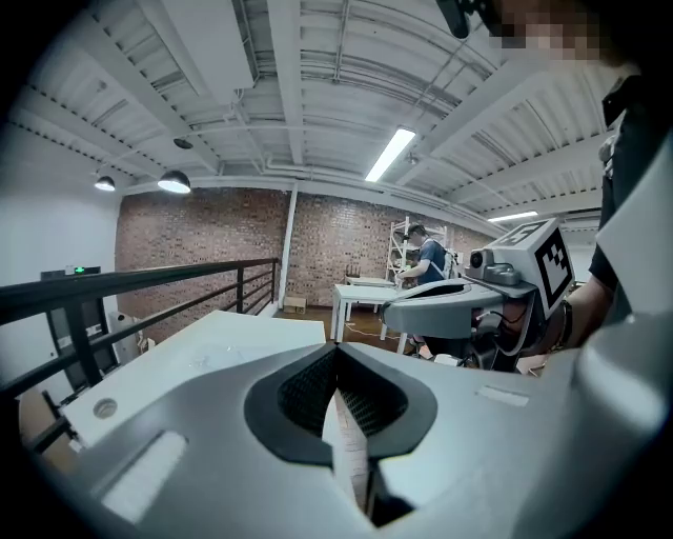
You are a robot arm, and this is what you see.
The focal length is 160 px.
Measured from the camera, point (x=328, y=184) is 3.2 meters away.
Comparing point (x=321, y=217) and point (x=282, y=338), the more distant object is point (x=321, y=217).
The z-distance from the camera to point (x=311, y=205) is 3.2 meters.
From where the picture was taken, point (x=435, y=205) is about 3.2 meters away.
